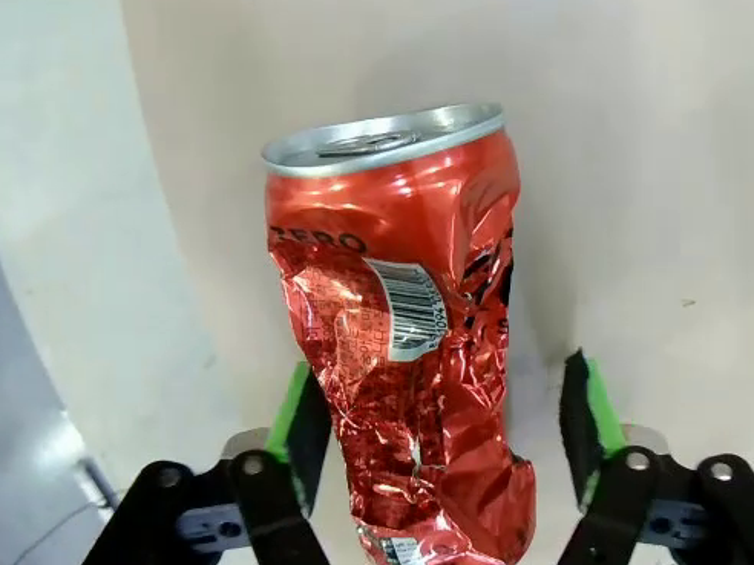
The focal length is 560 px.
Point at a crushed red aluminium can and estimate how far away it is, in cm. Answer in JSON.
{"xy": [397, 354], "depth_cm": 11.4}
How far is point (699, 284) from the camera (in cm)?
14.8
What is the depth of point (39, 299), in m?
1.202
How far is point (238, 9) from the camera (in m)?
0.128
